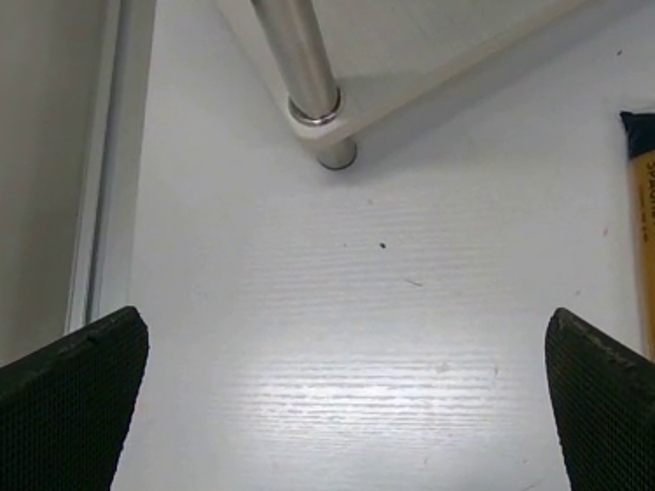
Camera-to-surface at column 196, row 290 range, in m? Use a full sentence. The estimated depth of the surface at column 196, row 290 from the camera is 0.417 m.
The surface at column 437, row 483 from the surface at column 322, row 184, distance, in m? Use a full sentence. The distance of the surface at column 437, row 483 from the surface at column 322, row 184 is about 0.186 m.
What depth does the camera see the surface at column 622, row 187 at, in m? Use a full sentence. The surface at column 622, row 187 appears at a camera distance of 0.394 m.
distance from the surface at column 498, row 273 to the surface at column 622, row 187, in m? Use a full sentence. In the real scene, the surface at column 498, row 273 and the surface at column 622, row 187 are separated by 0.091 m, point to point.
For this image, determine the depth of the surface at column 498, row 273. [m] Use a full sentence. Along the camera's viewing axis, the surface at column 498, row 273 is 0.391 m out.
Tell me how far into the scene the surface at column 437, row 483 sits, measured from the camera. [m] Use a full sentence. Looking through the camera, the surface at column 437, row 483 is about 0.363 m away.
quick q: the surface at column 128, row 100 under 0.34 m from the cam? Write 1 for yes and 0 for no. 0
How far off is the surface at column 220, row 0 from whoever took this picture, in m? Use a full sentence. Looking through the camera, the surface at column 220, row 0 is about 0.394 m away.
